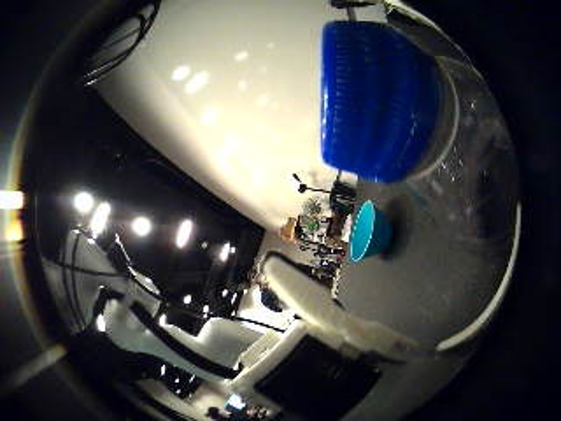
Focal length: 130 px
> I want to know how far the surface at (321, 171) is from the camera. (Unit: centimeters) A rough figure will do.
About 123 centimeters.
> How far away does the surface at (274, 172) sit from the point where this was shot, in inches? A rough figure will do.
About 61 inches.
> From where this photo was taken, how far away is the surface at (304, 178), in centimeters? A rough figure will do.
About 145 centimeters.
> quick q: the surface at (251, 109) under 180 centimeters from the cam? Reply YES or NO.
YES.
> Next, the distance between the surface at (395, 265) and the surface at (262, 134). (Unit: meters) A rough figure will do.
About 1.17 meters.
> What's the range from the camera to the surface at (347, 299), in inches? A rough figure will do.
About 17 inches.
